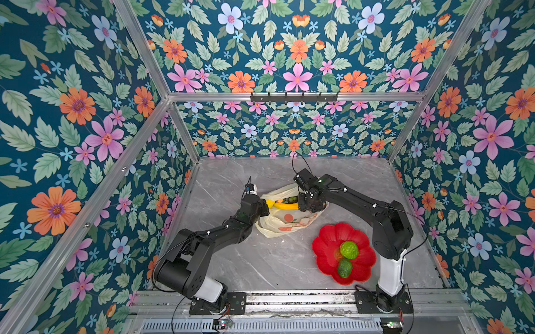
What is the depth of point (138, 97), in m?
0.79
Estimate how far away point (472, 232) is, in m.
0.75
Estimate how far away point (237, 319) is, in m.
0.72
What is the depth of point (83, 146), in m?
0.58
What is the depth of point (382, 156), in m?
1.26
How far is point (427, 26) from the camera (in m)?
0.75
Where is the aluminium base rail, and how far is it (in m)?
(328, 305), 0.753 m
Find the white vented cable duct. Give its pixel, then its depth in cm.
(309, 326), 71.6 cm
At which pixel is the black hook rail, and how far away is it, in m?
(320, 97), 0.935 m
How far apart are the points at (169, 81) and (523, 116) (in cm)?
125.5
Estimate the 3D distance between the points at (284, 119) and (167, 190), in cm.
68.5
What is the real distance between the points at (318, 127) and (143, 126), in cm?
80.5
